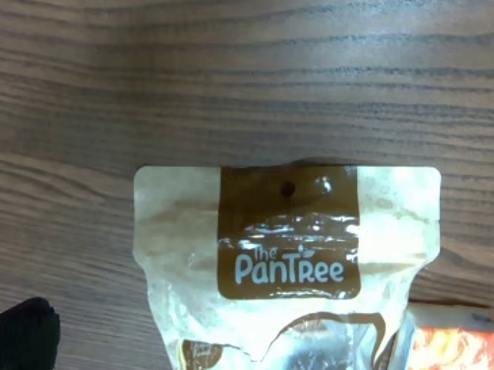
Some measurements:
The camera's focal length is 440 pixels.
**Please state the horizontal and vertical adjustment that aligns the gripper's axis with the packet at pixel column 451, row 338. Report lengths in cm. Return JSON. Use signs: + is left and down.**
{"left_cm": -8.8, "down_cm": 10.7}

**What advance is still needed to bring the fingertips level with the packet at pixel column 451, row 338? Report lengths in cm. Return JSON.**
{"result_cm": 9.4}

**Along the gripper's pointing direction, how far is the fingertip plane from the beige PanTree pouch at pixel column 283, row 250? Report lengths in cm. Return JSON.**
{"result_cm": 10.2}

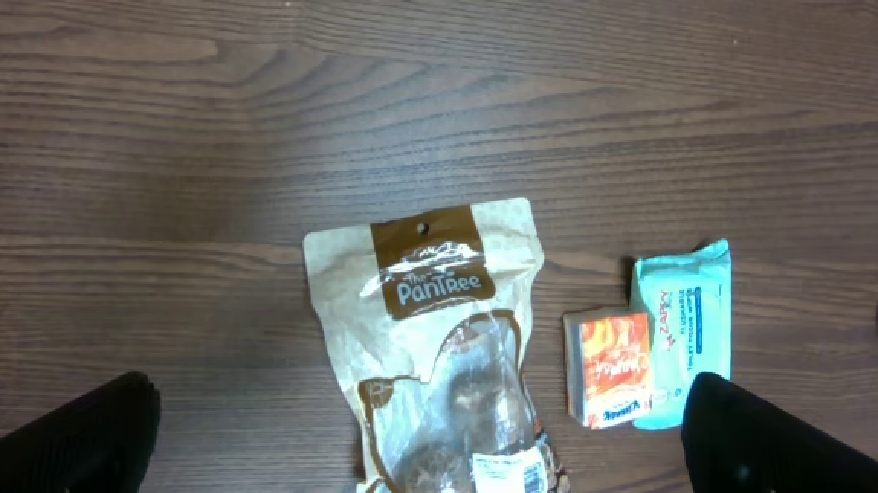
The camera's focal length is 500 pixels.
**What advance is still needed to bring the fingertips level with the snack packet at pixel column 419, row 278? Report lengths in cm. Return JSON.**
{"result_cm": 19.1}

